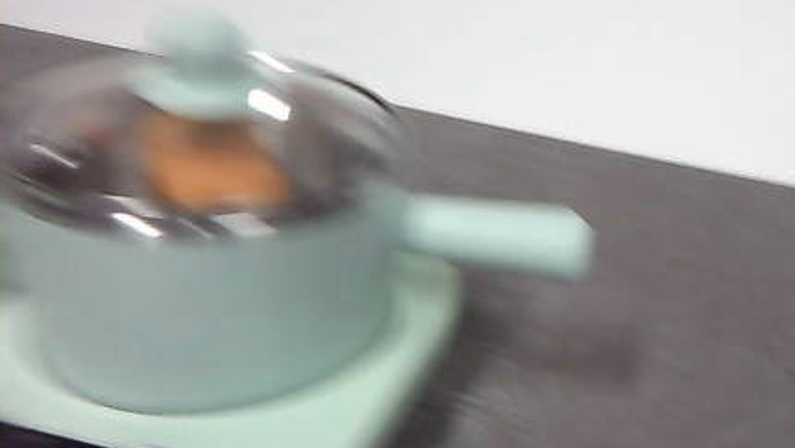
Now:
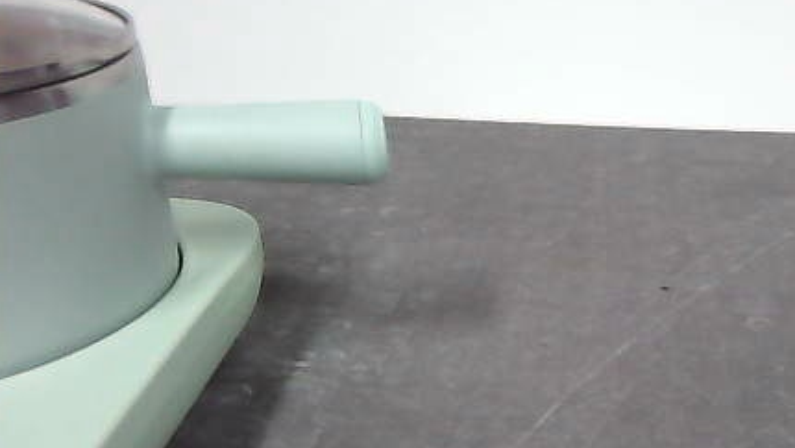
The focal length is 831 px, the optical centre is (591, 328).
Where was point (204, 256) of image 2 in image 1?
[413, 304]
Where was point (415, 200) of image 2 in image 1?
hidden
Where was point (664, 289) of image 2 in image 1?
[788, 374]
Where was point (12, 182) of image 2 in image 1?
[293, 264]
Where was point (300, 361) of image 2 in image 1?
[466, 395]
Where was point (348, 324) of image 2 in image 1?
[507, 365]
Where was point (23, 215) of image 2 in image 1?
[295, 288]
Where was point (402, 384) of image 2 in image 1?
[547, 433]
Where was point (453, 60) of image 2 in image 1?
[627, 99]
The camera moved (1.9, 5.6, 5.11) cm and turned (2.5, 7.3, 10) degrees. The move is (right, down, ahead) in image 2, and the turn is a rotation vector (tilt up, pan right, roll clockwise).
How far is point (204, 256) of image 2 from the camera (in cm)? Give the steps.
In image 1: (413, 304)
Lens distortion: small
Corrected for the turn = (413, 304) rotated by (-2.5, -7.3, -10) degrees = (301, 382)
Disparity in y = 382 - 256 = 126 px
Pixels from centre = 382 - 328 = 54 px
Depth = (focal length * move down - pixels from centre * move ahead) / disparity = (831 * 5.6 - 54 * 5.11) / 126 = (4653.6 - 275.94) / 126 = 4377.66 / 126 = 34.7 cm
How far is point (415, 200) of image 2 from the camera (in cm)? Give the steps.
In image 1: hidden, so can't triangulate
Depth: about 54.7 cm
